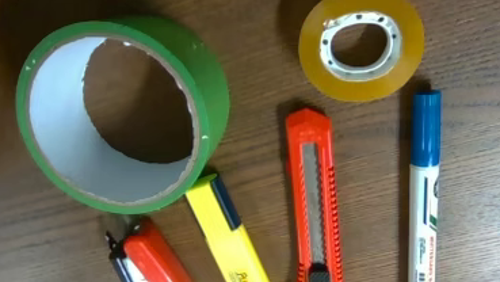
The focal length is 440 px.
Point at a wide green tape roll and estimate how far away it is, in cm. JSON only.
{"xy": [125, 185], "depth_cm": 22.9}
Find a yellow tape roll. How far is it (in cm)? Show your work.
Location: (359, 6)
Endpoints: (300, 44), (423, 44)
Apparent span = 423 − 300 = 123 px
Real span ≈ 5.7 cm
Depth = focal length × real span / apparent span = 440 × 5.7 / 123 = 20.4 cm
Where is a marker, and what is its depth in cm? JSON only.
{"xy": [426, 101], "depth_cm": 21.8}
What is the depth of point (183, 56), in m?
0.19
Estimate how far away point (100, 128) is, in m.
0.25
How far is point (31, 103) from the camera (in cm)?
19.8
